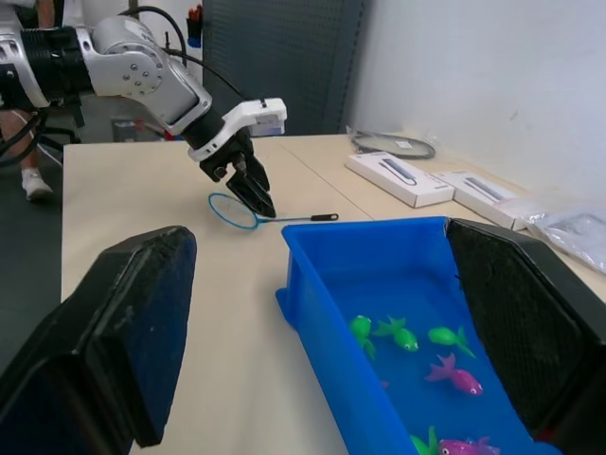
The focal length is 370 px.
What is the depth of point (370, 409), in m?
0.202
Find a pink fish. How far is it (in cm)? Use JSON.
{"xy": [461, 379], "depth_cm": 27.8}
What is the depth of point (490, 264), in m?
0.078
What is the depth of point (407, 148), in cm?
80.7
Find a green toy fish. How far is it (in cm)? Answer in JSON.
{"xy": [404, 338], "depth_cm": 31.0}
